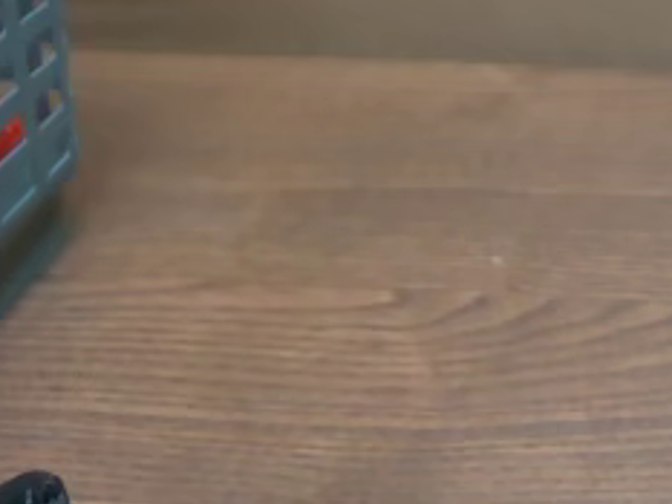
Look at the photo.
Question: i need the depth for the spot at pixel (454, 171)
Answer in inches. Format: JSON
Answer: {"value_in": 19.5}

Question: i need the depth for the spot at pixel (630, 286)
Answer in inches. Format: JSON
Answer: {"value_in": 15.5}

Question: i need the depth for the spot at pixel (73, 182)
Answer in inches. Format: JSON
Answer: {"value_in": 20.5}

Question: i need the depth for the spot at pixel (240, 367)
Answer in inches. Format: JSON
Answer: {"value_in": 15.1}

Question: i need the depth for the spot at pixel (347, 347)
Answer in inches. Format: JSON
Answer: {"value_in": 15.1}

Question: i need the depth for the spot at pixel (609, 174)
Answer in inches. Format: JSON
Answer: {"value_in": 18.7}

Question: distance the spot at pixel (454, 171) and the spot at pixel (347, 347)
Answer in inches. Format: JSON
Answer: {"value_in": 5.8}

